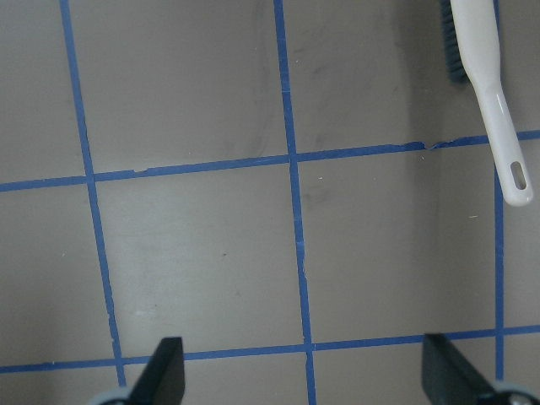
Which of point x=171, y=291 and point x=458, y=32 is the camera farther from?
point x=171, y=291

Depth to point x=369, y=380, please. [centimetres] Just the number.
50.0

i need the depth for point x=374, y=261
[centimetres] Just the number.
47.7

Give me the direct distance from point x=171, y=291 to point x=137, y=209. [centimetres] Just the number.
11.1

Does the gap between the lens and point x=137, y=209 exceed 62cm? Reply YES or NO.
NO

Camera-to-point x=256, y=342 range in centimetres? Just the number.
49.8

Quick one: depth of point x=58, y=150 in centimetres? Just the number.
46.9

